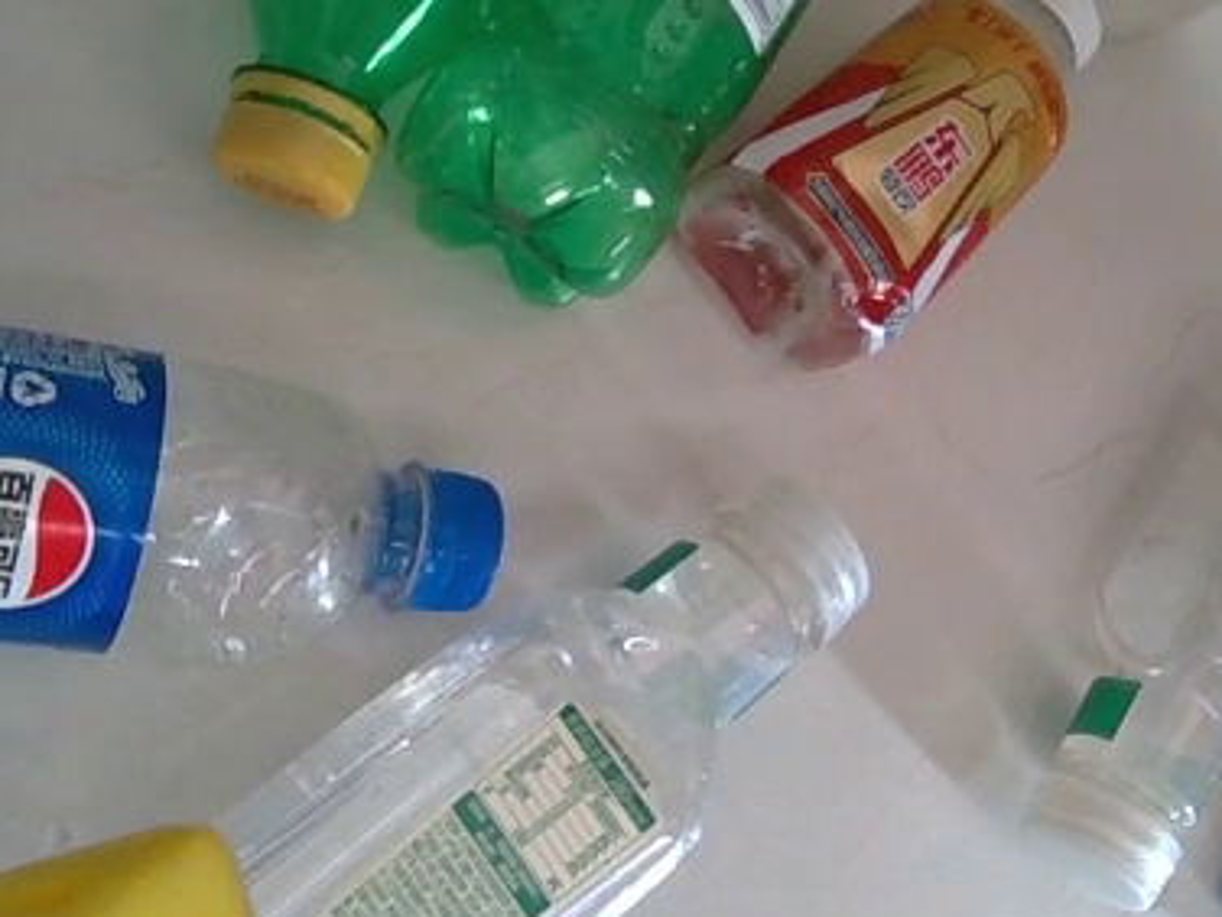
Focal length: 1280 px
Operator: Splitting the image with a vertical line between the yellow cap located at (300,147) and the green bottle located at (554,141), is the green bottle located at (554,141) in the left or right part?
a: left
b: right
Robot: b: right
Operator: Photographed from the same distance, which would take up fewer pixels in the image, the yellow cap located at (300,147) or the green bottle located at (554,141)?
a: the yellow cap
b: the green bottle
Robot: a: the yellow cap
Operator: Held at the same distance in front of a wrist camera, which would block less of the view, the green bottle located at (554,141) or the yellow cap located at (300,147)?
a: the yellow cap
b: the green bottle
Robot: a: the yellow cap
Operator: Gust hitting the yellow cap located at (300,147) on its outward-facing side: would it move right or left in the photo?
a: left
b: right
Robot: b: right
